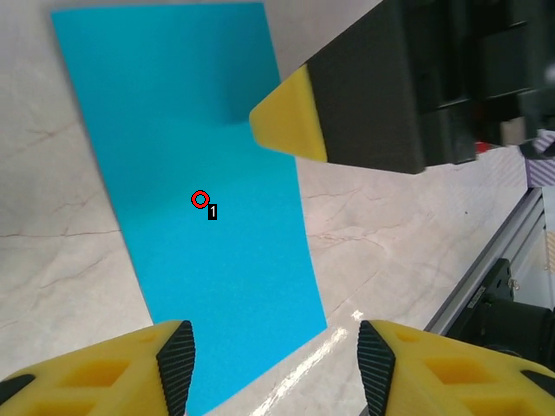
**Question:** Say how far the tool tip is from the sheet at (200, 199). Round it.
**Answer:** Approximately 10 cm

